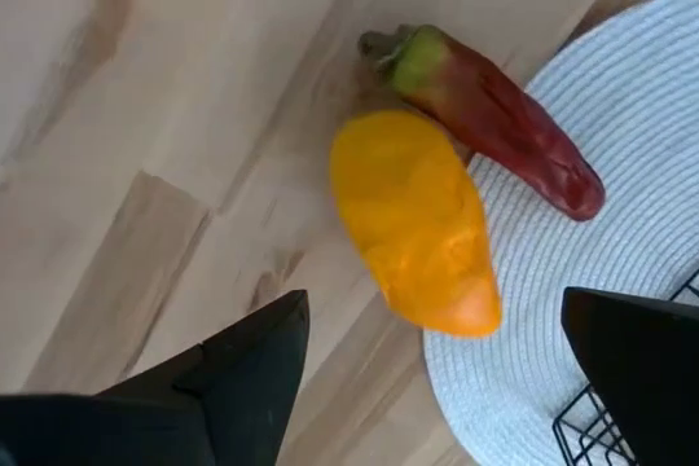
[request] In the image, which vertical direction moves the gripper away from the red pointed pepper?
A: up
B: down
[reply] B
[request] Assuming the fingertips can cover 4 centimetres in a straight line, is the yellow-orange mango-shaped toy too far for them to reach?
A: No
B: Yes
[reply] B
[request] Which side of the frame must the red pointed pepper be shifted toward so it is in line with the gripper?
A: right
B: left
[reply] B
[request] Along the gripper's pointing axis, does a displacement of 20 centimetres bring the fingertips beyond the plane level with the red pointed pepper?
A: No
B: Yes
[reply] B
